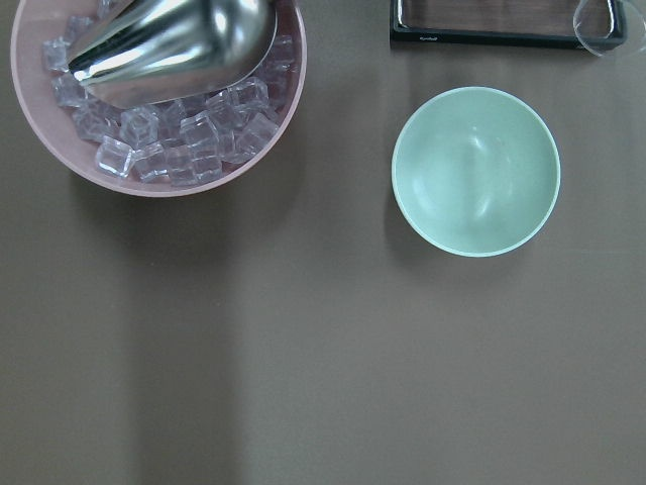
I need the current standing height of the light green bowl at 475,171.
approx. 50 millimeters
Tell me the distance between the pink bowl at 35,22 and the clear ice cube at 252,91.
approx. 157 millimeters
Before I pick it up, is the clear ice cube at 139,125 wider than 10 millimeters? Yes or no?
yes
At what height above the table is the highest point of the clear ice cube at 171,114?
approx. 63 millimeters
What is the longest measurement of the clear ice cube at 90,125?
approx. 36 millimeters
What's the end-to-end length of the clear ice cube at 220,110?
approx. 28 millimeters
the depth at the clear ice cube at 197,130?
approx. 357 millimeters
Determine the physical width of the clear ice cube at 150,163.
approx. 25 millimeters
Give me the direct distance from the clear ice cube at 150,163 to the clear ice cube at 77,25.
approx. 116 millimeters
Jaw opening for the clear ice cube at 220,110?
approx. 19 millimeters
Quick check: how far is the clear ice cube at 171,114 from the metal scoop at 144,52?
approx. 49 millimeters
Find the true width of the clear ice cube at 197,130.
approx. 26 millimeters
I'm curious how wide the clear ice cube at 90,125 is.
approx. 20 millimeters
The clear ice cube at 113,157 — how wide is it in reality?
approx. 26 millimeters
